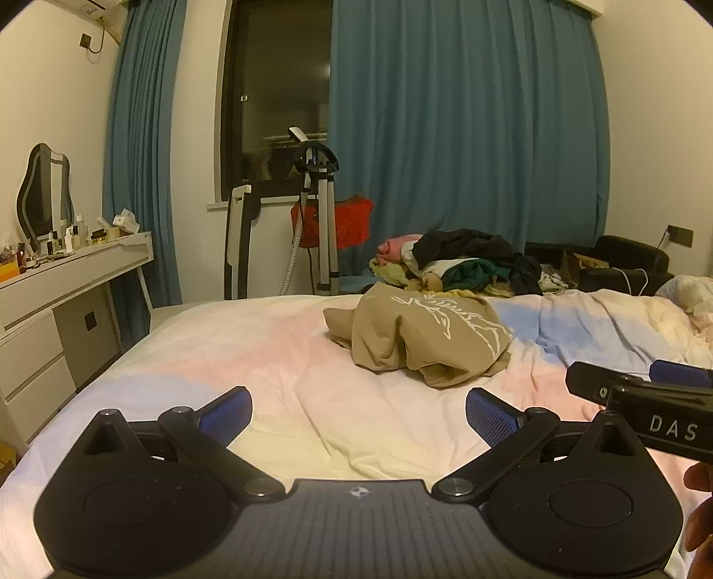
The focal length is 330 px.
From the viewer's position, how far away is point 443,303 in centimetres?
51.6

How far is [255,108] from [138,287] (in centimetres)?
127.8

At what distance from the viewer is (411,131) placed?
1409mm

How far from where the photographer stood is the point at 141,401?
364 millimetres

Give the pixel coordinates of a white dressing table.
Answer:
(75, 276)

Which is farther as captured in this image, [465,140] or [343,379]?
[465,140]

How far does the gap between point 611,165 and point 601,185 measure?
0.517 ft

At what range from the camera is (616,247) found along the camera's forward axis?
4.668 feet

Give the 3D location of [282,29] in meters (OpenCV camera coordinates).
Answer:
(-0.445, -1.585, 1.345)

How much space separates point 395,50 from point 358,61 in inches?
7.53

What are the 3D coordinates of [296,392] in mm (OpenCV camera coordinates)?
(-90, 118, 449)

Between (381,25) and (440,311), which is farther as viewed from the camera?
(381,25)

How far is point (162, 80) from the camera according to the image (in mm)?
1287

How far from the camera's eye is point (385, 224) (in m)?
1.564

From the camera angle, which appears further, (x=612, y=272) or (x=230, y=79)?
(x=230, y=79)

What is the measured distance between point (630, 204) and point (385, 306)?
6.000ft

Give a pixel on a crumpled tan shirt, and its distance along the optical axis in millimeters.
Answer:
(419, 338), 440 millimeters

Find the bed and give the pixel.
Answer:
(267, 356)

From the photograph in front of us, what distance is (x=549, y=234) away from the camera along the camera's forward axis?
156.9cm

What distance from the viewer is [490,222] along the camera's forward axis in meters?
1.535

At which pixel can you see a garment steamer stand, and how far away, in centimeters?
(323, 214), 116.5 centimeters
